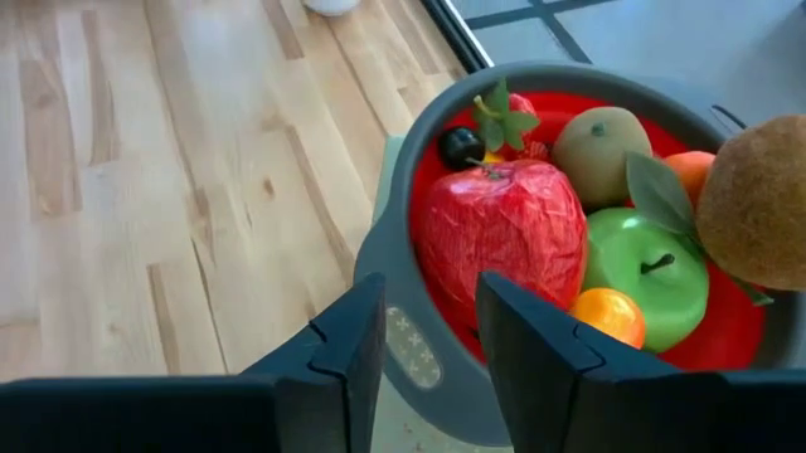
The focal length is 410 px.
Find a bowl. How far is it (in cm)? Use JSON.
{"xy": [435, 370], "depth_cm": 15.7}
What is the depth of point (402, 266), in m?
0.17
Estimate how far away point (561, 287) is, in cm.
16.3
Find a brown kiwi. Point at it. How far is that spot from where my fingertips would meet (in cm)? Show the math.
Where the fingertips would meet: at (441, 294), depth ≈ 10.9 cm
Brown kiwi: at (751, 205), depth ≈ 16.7 cm
Ahead = object depth - fingertip depth = 16.7 - 10.9 = 5.8 cm
Right of the fingertips ≈ 13.3 cm
Down from the fingertips ≈ -2.6 cm
Total distance = √(ahead² + right² + down²) = √(5.8² + 13.3² + (-2.6)²) = 14.7 cm
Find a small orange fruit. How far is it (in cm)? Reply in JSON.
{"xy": [606, 308], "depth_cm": 16.9}
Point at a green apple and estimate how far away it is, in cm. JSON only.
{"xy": [645, 259], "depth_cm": 19.5}
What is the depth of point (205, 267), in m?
0.38
